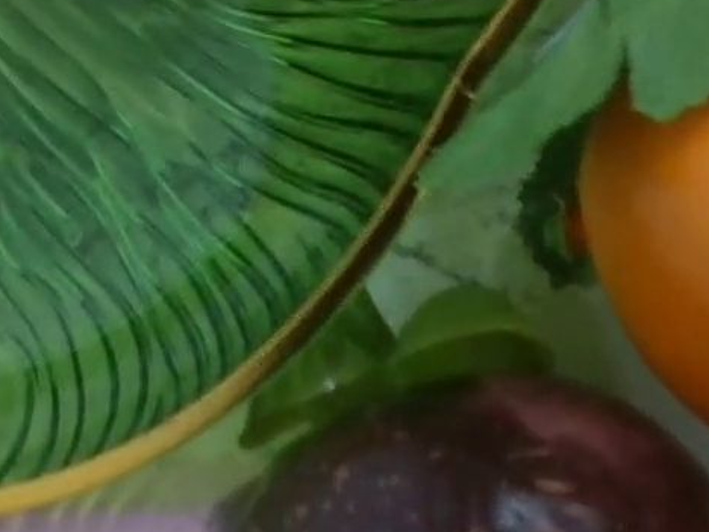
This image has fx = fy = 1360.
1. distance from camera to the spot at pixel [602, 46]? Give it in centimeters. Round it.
14 centimeters
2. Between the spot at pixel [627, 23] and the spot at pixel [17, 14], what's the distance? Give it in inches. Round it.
4 inches
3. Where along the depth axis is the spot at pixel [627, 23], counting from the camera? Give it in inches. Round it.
6 inches
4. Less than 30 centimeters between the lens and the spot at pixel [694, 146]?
yep
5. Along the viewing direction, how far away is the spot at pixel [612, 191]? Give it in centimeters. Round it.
14 centimeters
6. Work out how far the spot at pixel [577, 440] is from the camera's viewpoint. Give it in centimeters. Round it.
13 centimeters
